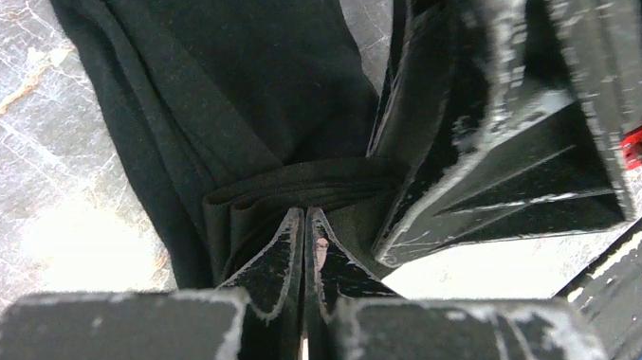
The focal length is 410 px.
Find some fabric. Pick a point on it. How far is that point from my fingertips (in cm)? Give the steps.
Where the fingertips would meet: pixel (305, 218), depth ≈ 14.9 cm
Fabric: pixel (202, 23), depth ≈ 15.7 cm
Forward = object depth - fingertip depth = 15.7 - 14.9 = 0.8 cm
Right of the fingertips ≈ -4.0 cm
Down from the fingertips ≈ -7.4 cm
Total distance = √(forward² + right² + down²) = √(0.8² + (-4.0)² + (-7.4)²) = 8.4 cm
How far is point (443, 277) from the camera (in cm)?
19.3
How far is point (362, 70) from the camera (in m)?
0.179
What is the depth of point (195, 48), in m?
0.156
